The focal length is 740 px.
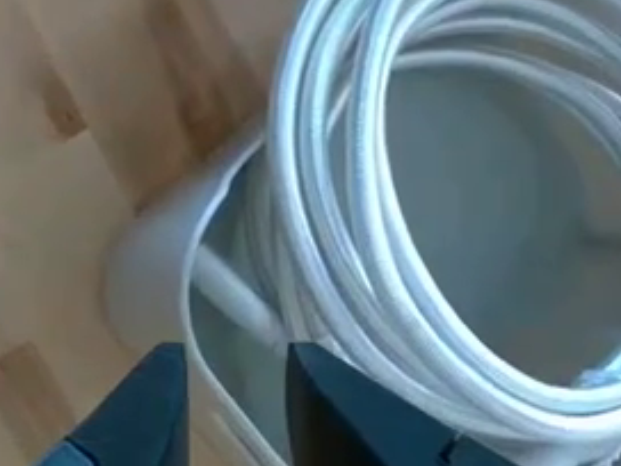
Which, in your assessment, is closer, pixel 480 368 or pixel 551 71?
pixel 480 368

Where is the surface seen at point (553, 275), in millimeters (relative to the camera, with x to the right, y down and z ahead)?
(84, 15, 279)

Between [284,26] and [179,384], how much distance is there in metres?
0.169

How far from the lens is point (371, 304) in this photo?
170 mm

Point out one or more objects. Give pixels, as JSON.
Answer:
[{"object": "coiled white cable", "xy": [519, 147]}]

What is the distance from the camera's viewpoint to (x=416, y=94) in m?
0.253

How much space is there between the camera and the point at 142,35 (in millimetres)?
212

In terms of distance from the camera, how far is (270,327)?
17.6 cm

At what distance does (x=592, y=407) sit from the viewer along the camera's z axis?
188 mm

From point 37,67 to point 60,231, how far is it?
4.5 centimetres

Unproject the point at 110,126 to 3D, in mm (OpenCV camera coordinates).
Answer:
(-57, -30, 206)

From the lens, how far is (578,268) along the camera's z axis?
277mm

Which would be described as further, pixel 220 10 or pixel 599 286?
pixel 599 286

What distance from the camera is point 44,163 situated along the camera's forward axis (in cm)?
19.5

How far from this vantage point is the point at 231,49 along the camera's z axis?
226 millimetres

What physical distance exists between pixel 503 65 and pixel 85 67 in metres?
0.127

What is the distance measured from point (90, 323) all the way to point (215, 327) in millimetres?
35

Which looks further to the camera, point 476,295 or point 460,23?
point 476,295
